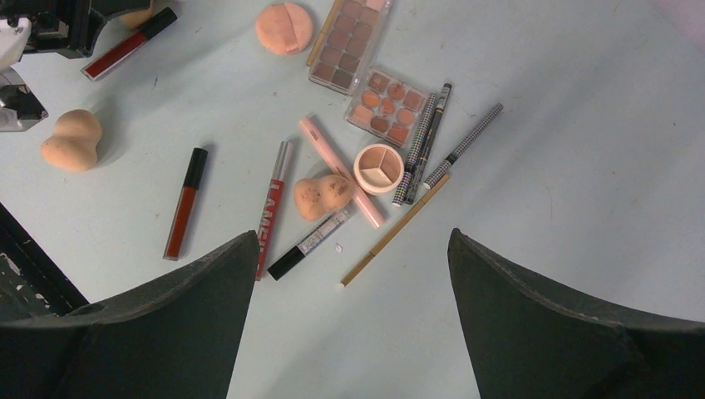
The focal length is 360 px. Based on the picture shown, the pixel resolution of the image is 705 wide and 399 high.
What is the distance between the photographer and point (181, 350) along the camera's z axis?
8.3 centimetres

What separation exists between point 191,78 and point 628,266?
1.633 ft

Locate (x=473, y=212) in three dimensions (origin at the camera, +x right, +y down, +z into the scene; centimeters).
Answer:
(12.2, 1.3, 36.9)

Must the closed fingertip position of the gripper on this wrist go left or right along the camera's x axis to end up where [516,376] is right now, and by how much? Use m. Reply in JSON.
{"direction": "right", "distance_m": 0.041}

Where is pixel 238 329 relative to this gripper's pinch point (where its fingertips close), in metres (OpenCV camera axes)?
(-0.039, 0.028, -0.026)

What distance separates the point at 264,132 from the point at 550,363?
0.327m

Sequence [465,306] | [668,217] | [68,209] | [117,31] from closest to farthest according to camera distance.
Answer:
1. [465,306]
2. [68,209]
3. [117,31]
4. [668,217]

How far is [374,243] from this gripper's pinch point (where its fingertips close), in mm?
201

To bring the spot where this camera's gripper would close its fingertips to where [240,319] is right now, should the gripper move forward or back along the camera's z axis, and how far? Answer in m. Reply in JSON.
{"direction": "back", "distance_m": 0.023}

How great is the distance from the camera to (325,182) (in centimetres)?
32.1

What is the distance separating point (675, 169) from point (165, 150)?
22.07 inches

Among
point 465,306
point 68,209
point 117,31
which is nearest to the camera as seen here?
point 465,306

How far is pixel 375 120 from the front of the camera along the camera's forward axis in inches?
14.47

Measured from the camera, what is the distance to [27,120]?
0.820 ft

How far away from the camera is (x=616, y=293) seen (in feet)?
1.226

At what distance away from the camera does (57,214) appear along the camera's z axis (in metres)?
0.314

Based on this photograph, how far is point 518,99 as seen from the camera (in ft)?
1.325

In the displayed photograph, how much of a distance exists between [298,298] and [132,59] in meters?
0.285

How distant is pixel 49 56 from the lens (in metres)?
0.340

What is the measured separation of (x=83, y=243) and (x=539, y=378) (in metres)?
0.365

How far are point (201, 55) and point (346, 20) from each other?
0.513 ft

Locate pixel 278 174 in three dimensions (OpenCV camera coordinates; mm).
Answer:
(-73, -23, 338)

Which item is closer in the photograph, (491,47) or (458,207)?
(458,207)

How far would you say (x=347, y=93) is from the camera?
1.216 feet

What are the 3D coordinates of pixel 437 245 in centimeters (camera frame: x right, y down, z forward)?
(8.2, 4.5, 35.7)

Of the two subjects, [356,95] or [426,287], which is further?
[356,95]
